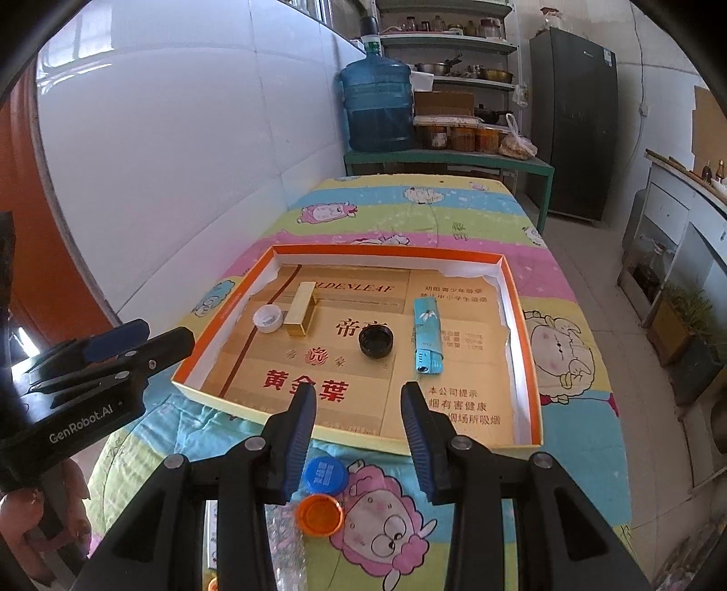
Suppose the image is mirrored top-to-bottom; is the blue cap at x=326, y=474 then positioned lower in it than the light blue lighter?
(A) yes
(B) no
B

Starting at the middle of the photo, does the path to the shallow orange-rimmed tray at x=523, y=346 head towards or away from the left border?
(A) away from
(B) towards
A

If pixels are streamed from the bottom row upward, does the orange cap at x=319, y=515 arrive after the light blue lighter?
(A) yes
(B) no
B

